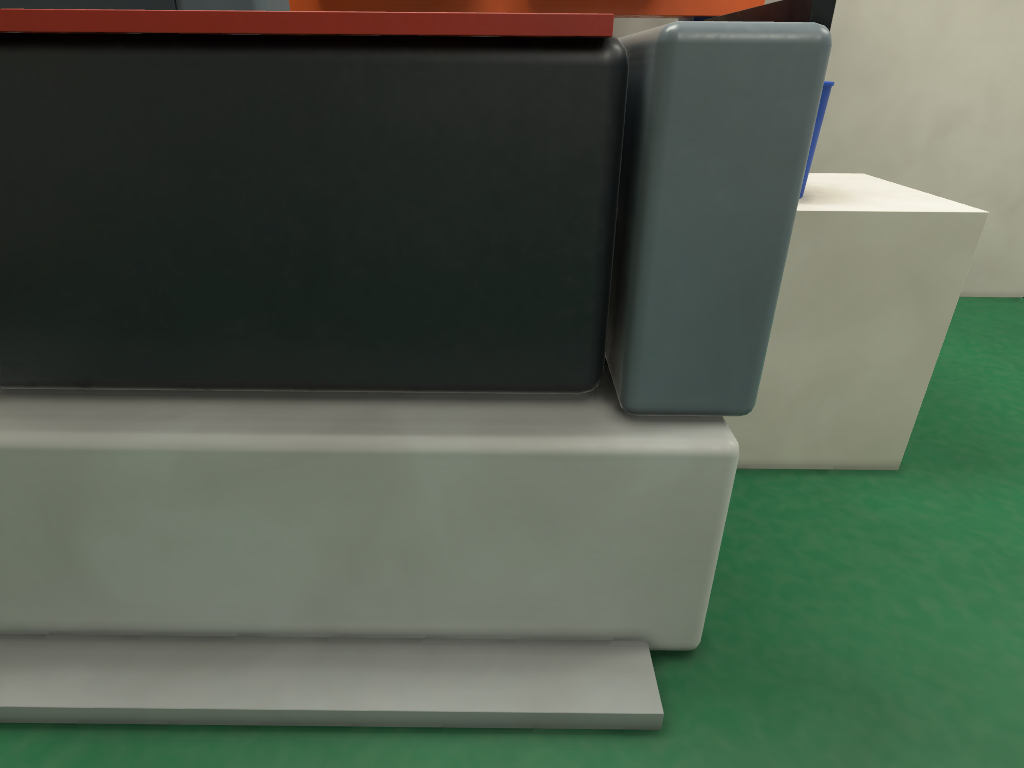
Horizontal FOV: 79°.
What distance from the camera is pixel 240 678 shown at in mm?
1244

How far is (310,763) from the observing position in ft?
3.751

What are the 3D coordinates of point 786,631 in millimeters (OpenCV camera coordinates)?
(630, 568, 1420)

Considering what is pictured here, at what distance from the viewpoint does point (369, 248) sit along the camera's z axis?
110.1 cm

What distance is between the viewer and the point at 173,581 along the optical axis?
4.151 feet

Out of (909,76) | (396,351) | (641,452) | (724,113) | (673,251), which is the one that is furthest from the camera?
(909,76)

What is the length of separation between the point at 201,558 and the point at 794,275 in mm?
1610

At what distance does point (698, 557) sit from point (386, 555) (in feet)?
2.032

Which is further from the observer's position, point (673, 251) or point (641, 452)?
point (641, 452)

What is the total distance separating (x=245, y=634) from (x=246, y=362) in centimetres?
59.9

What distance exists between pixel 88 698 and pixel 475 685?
0.751 m

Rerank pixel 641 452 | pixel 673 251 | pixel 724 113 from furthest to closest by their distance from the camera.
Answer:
pixel 641 452 > pixel 673 251 > pixel 724 113

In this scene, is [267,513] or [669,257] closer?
[669,257]

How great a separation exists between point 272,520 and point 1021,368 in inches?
121.39

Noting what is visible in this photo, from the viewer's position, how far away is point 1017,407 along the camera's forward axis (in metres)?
2.376

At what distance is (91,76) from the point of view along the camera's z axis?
978 millimetres

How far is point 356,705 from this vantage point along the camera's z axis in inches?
46.98

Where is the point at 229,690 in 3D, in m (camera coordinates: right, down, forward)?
(-0.557, 0.604, 1.220)

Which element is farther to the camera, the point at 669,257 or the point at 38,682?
the point at 38,682

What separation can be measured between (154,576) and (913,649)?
163.9 centimetres

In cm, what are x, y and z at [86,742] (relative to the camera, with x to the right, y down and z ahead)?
(-80.8, 68.1, 117.6)

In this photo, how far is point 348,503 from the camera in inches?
46.12

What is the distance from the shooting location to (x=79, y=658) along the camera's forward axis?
4.209 feet
